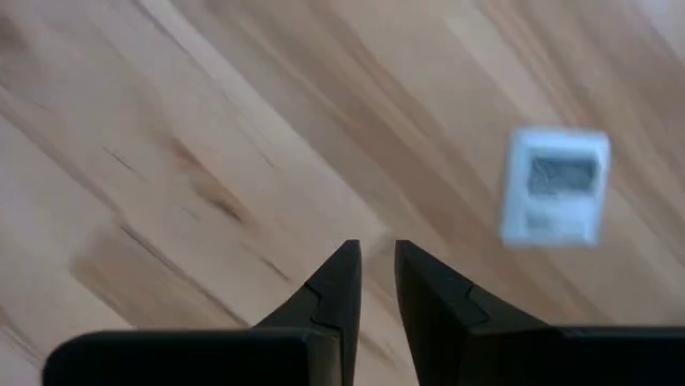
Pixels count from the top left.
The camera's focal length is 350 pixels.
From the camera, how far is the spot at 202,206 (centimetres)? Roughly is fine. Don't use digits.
seventeen centimetres
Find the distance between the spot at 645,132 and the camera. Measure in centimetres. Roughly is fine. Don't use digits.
eighteen centimetres
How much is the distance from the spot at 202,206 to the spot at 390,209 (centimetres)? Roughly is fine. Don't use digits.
nine centimetres
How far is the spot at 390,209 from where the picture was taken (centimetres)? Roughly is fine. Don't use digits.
eighteen centimetres
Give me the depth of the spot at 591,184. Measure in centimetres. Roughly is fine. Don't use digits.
eighteen centimetres
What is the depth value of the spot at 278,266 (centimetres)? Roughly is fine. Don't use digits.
eighteen centimetres
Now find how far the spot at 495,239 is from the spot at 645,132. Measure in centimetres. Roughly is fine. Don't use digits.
ten centimetres
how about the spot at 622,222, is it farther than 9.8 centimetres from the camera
yep
